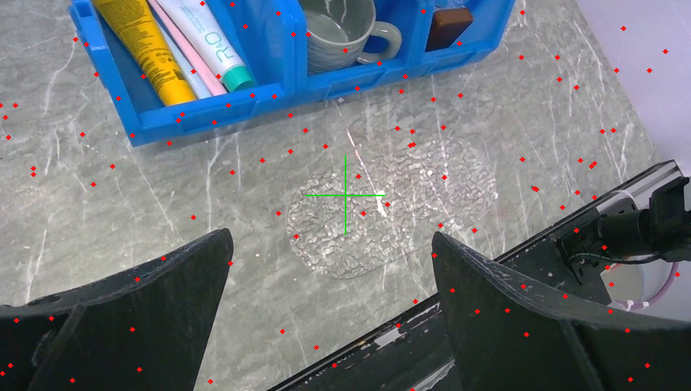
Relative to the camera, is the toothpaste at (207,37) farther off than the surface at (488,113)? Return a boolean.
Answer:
false
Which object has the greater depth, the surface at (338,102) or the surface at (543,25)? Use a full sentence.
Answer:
Comparing the surface at (543,25) and the surface at (338,102), the more distant object is the surface at (543,25).
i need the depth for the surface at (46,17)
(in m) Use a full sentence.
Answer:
The estimated depth of the surface at (46,17) from the camera is 0.332 meters.
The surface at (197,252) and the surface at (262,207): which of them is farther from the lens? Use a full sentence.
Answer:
Depth comparison of the surface at (197,252) and the surface at (262,207): the farther is the surface at (262,207).
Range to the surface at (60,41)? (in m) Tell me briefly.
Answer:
The depth of the surface at (60,41) is 0.331 meters.
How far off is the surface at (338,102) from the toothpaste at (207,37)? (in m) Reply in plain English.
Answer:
Straight-line distance, the toothpaste at (207,37) to the surface at (338,102): 0.157 meters.
